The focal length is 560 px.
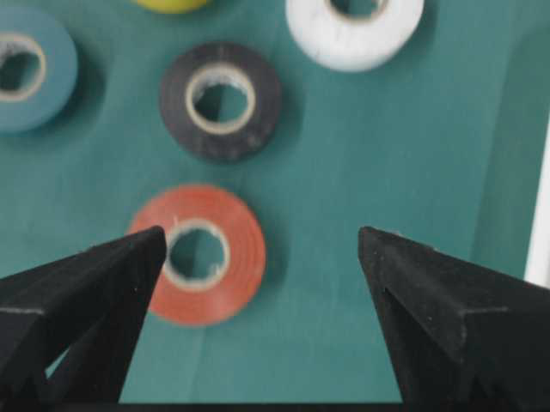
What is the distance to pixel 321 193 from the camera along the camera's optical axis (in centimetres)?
31.0

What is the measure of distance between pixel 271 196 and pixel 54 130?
4.91 inches

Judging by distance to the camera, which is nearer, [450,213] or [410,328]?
[410,328]

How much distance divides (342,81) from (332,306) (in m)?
0.126

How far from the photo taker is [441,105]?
0.315 meters

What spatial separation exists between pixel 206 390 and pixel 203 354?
2.0cm

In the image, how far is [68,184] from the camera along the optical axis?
0.305 metres

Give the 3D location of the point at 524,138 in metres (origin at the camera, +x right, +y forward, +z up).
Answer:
(0.142, 0.315, 0.043)

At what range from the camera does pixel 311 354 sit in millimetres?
306

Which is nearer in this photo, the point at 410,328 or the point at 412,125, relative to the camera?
the point at 410,328

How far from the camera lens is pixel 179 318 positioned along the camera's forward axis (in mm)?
288

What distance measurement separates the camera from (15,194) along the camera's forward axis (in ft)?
0.995

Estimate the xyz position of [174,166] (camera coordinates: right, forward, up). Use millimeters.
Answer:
(-54, 308, 26)

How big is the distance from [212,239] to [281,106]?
81mm

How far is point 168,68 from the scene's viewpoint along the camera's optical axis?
293mm

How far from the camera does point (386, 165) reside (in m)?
0.312

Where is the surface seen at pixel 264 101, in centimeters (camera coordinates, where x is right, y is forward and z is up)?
(-0.5, 29.4, 6.0)

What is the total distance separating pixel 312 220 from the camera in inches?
12.16

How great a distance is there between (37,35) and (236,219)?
0.143m

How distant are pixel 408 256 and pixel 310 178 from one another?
0.646 feet
